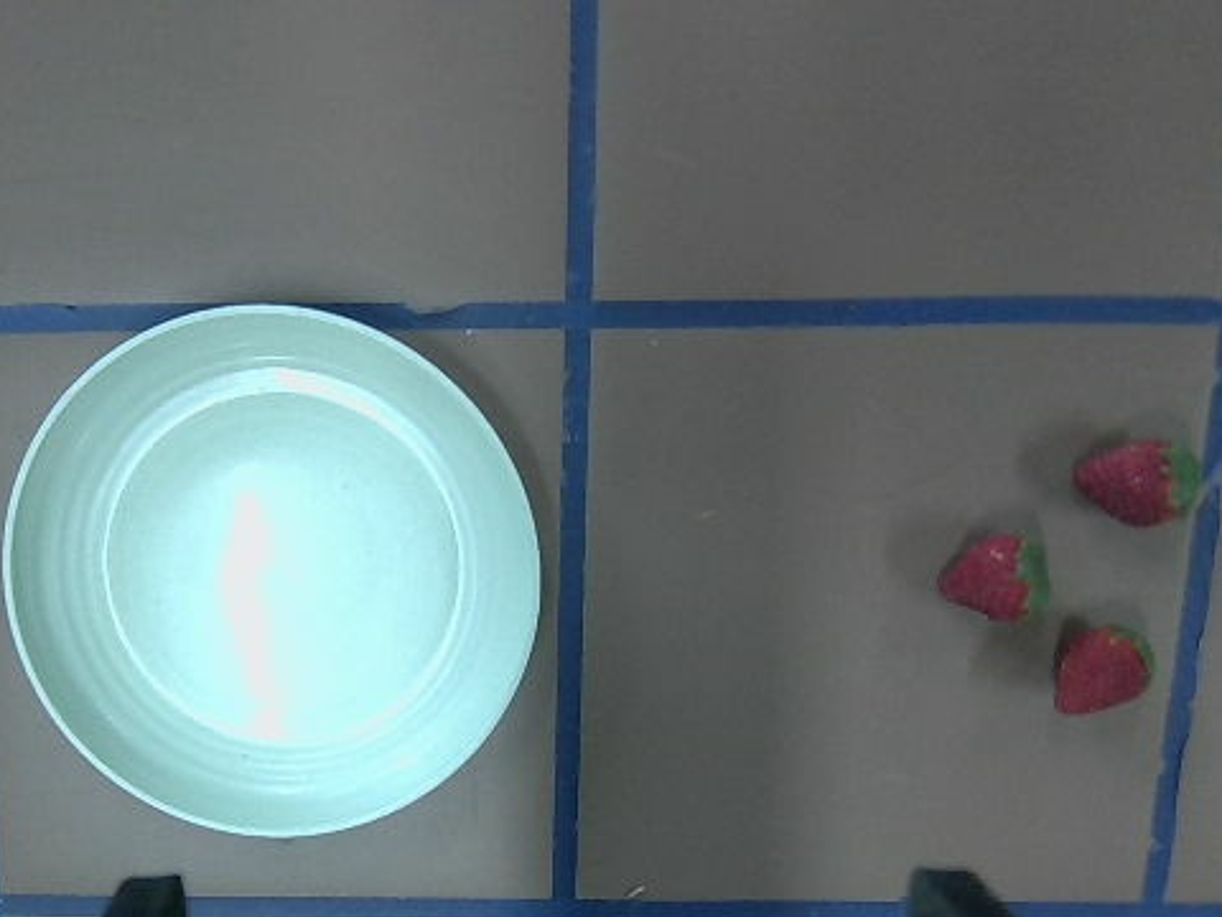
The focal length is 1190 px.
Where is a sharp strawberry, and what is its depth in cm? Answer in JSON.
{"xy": [1103, 668], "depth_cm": 43.3}
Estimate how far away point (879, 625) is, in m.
0.46
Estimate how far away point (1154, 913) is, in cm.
48.2
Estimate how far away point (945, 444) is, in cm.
44.3
